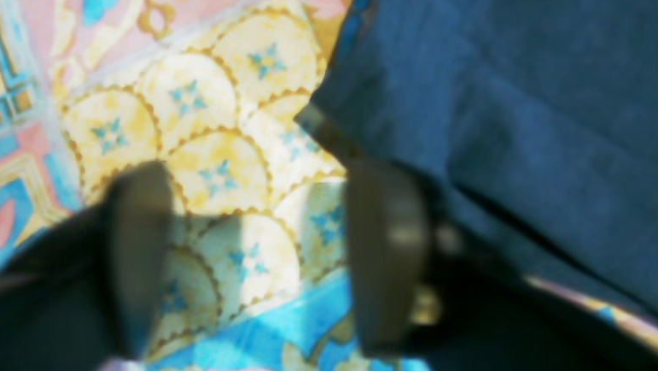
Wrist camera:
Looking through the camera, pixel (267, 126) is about 15.0 centimeters away.
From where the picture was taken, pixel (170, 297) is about 14.2 centimeters away.
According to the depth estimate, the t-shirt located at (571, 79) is 15.4 centimeters from the camera.
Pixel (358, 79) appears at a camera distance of 15.1 centimeters.
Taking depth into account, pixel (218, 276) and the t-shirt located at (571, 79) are 12.5 centimeters apart.
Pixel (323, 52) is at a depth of 15.3 centimeters.
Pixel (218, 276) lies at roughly 14.3 centimeters from the camera.
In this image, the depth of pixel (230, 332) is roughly 14.1 centimeters.
